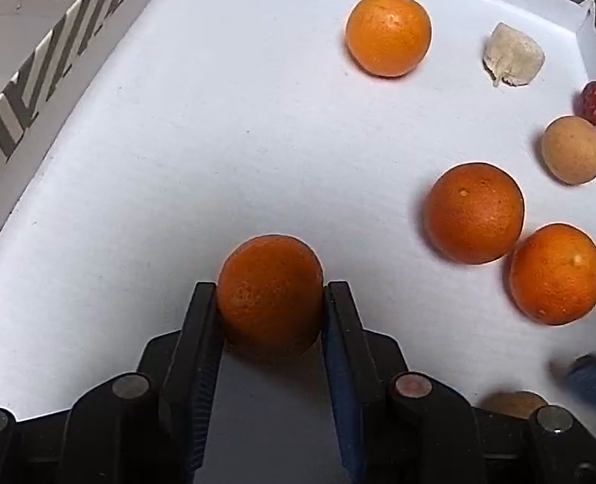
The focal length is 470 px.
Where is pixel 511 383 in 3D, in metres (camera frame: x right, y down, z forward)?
(0.067, 0.046, 0.133)

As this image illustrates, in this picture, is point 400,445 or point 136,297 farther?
point 136,297

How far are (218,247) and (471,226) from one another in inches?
2.90

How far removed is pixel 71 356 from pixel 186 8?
0.478ft

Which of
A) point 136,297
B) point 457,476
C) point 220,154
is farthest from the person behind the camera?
point 220,154

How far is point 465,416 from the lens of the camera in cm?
7.5

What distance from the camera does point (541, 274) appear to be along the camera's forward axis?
12.9 centimetres

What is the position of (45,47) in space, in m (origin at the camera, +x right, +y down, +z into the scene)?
(-0.074, -0.055, 0.116)

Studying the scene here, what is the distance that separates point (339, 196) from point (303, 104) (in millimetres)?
40

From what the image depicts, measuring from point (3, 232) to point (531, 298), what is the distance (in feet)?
0.534

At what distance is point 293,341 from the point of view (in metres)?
0.111

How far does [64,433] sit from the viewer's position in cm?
7.1

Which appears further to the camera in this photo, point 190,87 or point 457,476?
point 190,87

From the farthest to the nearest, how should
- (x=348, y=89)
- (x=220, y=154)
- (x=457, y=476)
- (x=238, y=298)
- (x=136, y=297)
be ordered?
(x=348, y=89) → (x=220, y=154) → (x=136, y=297) → (x=238, y=298) → (x=457, y=476)

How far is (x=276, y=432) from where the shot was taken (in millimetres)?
120

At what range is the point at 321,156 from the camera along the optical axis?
15.8cm

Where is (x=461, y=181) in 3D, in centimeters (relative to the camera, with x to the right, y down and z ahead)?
(4.8, -1.7, 13.3)

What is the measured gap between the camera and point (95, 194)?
13.8 cm

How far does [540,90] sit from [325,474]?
185 mm

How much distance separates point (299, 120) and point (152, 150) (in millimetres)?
53

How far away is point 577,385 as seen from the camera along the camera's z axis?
12.7cm

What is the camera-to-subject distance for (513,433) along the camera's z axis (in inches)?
2.94

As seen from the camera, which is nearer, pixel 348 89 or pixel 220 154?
pixel 220 154
